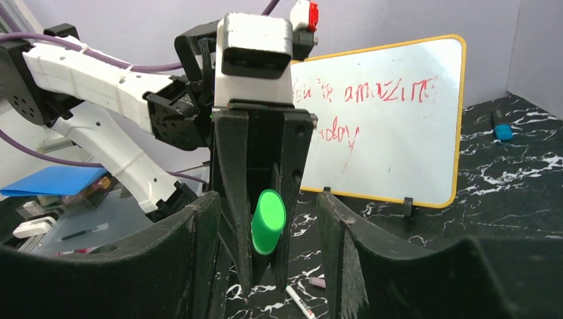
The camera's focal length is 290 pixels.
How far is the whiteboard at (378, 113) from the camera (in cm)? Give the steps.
True size ≈ 27.7 cm
Edges: (378, 47), (378, 200)
Size in pixels = 200 − 47 = 153 px
Depth = focal length × true size / size in pixels = 290 × 27.7 / 153 = 52.5 cm
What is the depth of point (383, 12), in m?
0.622
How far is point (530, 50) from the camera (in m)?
0.627
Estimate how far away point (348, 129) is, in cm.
55.0
